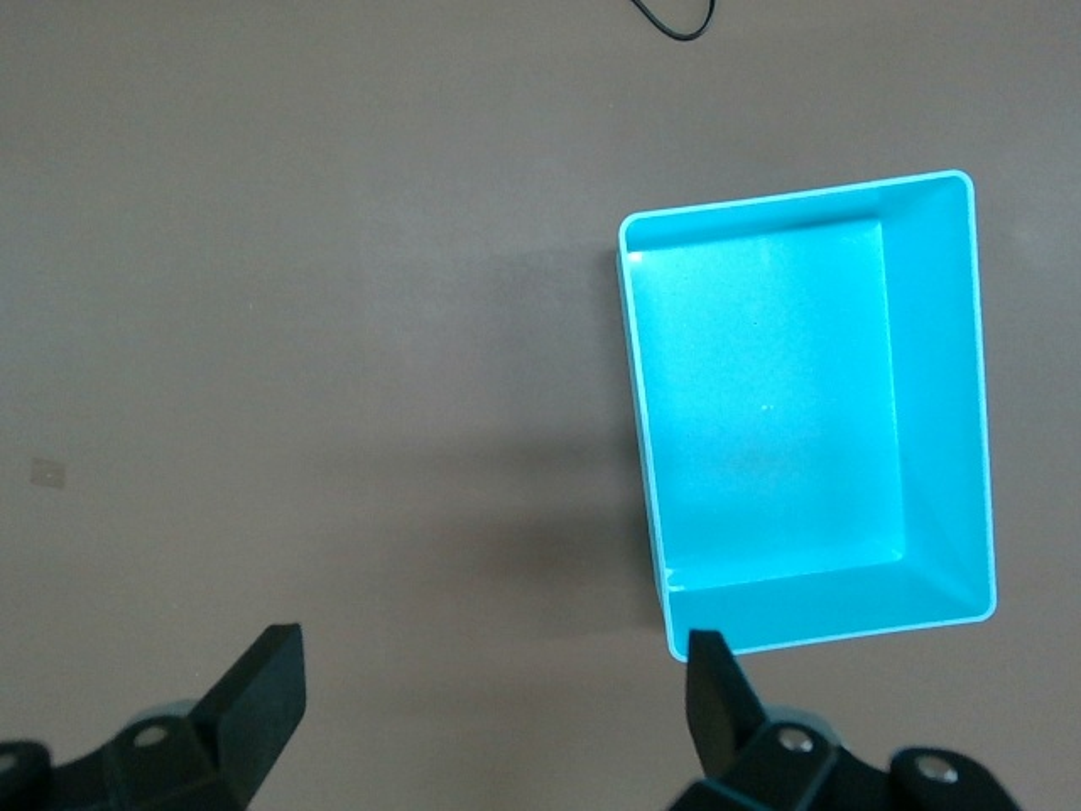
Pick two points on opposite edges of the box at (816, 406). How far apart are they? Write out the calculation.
True size ≈ 32.1 cm
Endpoints: (791, 195), (845, 637)
Apparent size = √((845 - 791)² + (637 - 195)²) = 445 px
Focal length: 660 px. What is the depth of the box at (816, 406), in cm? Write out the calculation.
Distance = focal length × true size / apparent size = 660 × 32.1 / 445 = 47.6 cm
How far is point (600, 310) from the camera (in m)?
0.544
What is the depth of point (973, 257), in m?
0.444
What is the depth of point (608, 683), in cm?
57.8
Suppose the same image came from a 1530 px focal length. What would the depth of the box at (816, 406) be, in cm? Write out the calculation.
Distance = focal length × true size / apparent size = 1530 × 32.1 / 445 = 110.4 cm
